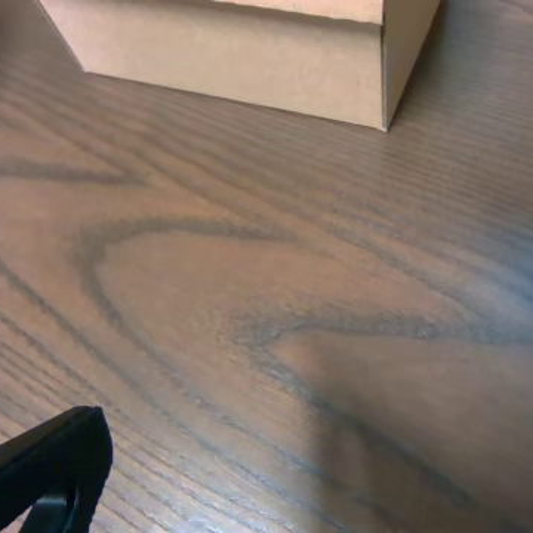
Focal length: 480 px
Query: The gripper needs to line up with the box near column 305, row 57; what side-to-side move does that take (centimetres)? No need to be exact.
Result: Left 1cm
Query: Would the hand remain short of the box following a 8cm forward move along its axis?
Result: Yes
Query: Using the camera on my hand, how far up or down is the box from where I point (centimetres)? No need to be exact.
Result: Up 7cm
